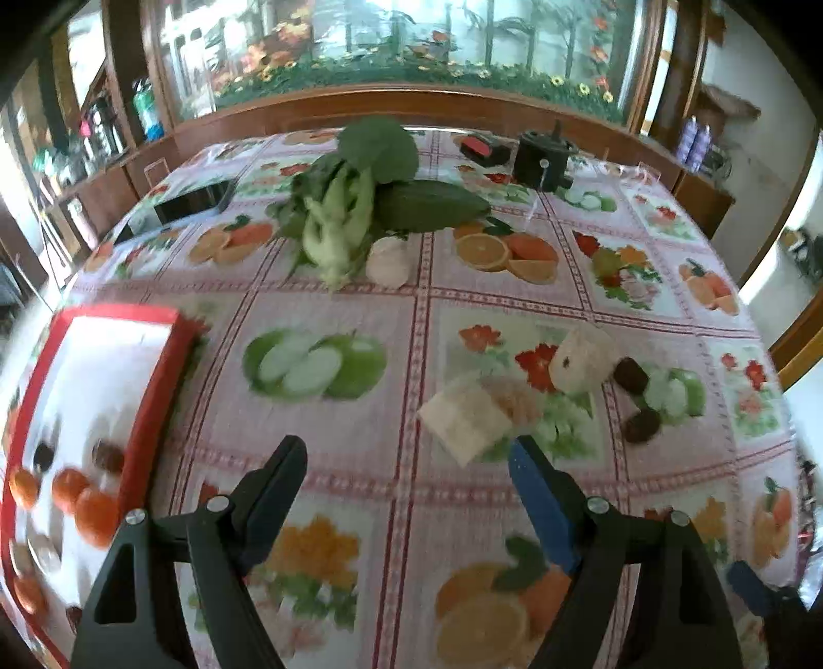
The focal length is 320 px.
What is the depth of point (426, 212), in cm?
24.4
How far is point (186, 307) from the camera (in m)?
0.198
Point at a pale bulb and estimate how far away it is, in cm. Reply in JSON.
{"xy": [388, 260], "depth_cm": 18.8}
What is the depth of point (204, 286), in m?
0.210
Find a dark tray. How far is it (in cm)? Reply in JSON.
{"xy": [196, 197], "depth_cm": 27.9}
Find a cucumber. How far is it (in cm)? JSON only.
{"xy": [432, 206], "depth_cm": 24.5}
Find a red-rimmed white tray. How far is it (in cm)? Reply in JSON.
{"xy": [155, 391], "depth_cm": 13.1}
